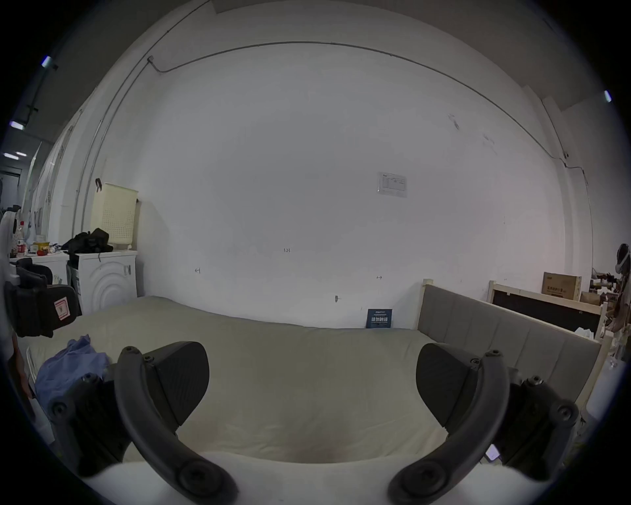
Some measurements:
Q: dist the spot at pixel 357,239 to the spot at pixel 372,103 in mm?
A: 1117
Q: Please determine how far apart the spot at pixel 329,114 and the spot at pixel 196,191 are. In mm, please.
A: 1117
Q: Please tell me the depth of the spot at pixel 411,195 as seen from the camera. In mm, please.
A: 1162
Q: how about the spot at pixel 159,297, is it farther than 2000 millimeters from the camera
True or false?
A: False.
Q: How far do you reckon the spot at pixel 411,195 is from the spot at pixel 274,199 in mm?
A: 935
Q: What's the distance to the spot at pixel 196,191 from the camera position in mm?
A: 1121
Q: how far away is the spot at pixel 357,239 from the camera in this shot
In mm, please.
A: 1160
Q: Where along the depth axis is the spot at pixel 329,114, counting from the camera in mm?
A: 1125
